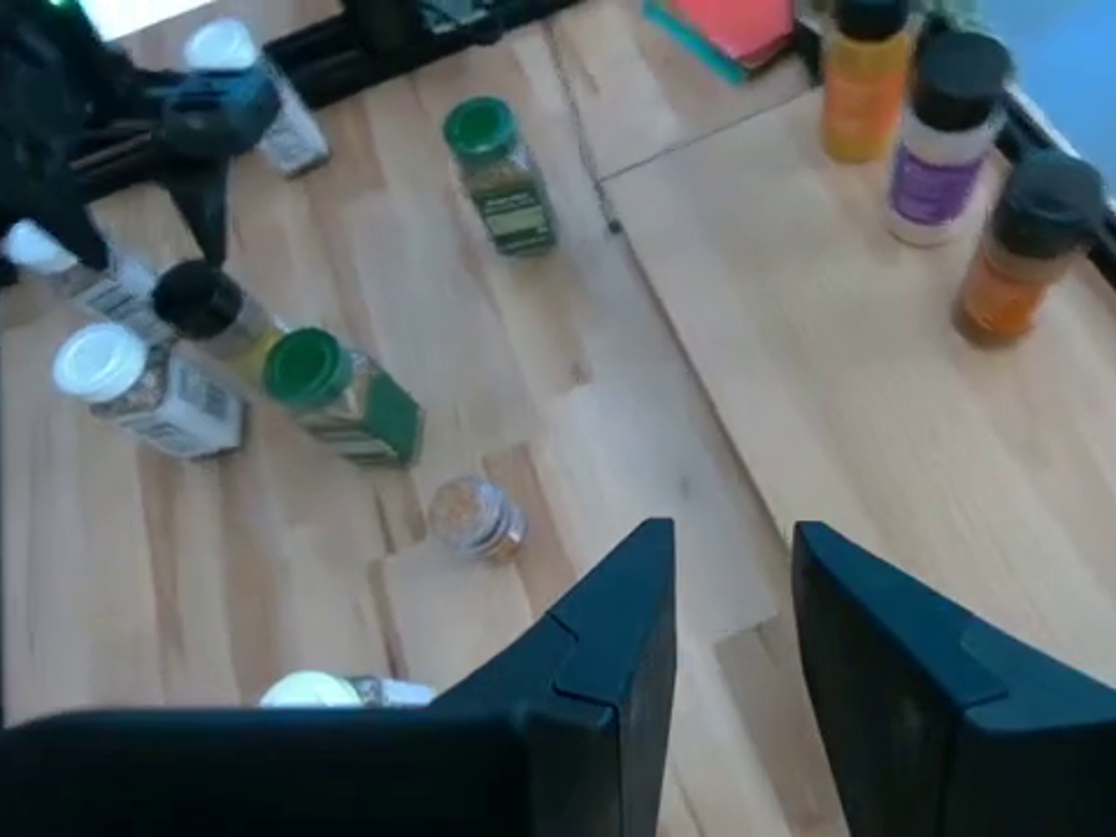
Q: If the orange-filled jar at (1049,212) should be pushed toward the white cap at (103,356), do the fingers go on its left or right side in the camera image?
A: Right.
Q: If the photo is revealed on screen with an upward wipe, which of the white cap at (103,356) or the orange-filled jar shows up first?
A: The white cap.
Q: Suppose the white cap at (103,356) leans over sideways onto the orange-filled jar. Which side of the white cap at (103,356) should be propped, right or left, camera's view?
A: Right.
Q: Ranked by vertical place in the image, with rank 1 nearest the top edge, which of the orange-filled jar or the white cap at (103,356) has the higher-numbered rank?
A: The white cap.
